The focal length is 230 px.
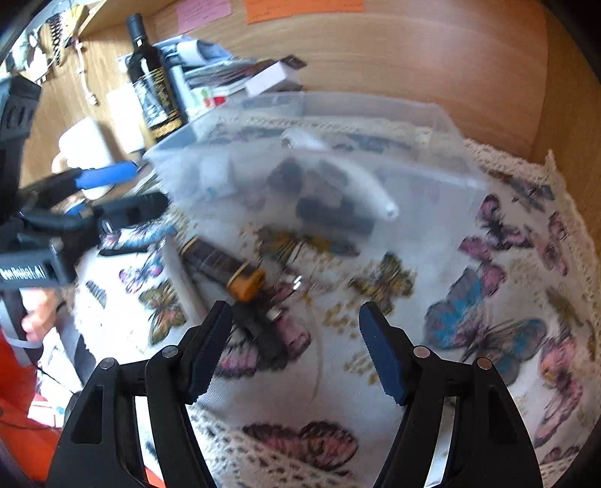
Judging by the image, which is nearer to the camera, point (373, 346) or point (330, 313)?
point (373, 346)

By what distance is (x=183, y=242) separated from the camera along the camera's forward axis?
7.43 inches

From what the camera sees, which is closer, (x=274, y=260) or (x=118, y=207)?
(x=118, y=207)

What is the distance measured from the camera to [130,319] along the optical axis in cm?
14.0

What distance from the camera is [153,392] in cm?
5.0

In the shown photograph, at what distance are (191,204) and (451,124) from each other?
0.805 feet

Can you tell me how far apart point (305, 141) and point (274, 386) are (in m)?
0.20

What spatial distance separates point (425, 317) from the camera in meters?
0.12

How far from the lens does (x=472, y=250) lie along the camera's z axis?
5.67 inches

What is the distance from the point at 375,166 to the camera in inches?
4.25

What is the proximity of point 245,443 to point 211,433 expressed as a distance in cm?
2.0

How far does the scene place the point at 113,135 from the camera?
1.089 feet

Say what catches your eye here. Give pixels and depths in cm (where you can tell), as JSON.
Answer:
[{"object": "butterfly-print cloth", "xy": [488, 300], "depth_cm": 11.6}, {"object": "small white box", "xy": [271, 81], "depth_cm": 28.7}, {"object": "dark wine bottle", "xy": [152, 79], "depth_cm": 22.8}, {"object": "clear plastic box", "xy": [376, 124]}, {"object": "white tube", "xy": [361, 180], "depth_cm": 11.9}, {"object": "orange cap", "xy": [248, 285], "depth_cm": 13.6}]

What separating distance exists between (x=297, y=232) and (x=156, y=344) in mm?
131

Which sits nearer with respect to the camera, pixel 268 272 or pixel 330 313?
pixel 330 313

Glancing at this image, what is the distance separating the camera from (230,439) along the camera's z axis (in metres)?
0.09

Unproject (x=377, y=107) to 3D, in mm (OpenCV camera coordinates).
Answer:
(91, -155, 209)

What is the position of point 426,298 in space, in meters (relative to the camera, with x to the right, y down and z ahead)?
(0.085, 0.032, 0.129)
